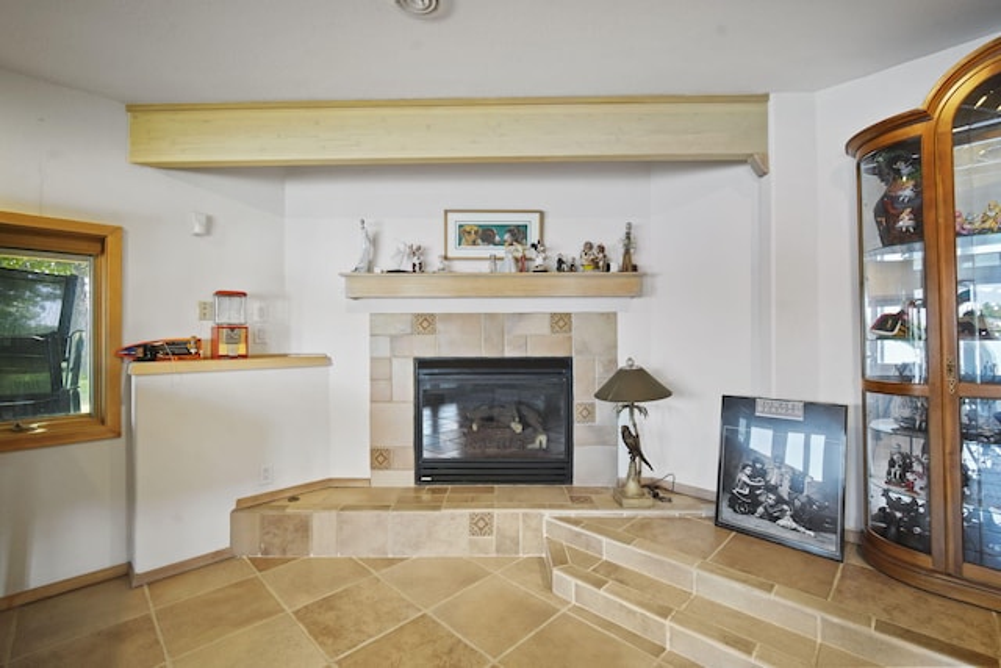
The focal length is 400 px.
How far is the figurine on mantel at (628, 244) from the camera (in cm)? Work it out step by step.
Opposite edges: (628, 222), (628, 272)
Real size ≈ 31.8 cm
Size in pixels = 272 - 222 = 50 px
Distance = focal length * real size / size in pixels = 400 * 31.8 / 50 = 254.4 cm
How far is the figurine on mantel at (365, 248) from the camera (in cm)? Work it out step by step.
Opposite edges: (365, 219), (357, 272)
Real size ≈ 34.3 cm
Size in pixels = sqrt((365 - 357)^2 + (272 - 219)^2) = 54 px
Distance = focal length * real size / size in pixels = 400 * 34.3 / 54 = 254.1 cm
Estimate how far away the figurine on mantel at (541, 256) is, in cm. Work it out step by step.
Opposite edges: (540, 240), (540, 272)
Real size ≈ 20.3 cm
Size in pixels = 272 - 240 = 32 px
Distance = focal length * real size / size in pixels = 400 * 20.3 / 32 = 253.8 cm
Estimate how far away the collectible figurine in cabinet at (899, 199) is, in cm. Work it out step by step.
Opposite edges: (895, 152), (899, 245)
Real size ≈ 38.7 cm
Size in pixels = sqrt((899 - 895)^2 + (245 - 152)^2) = 93 px
Distance = focal length * real size / size in pixels = 400 * 38.7 / 93 = 166.5 cm
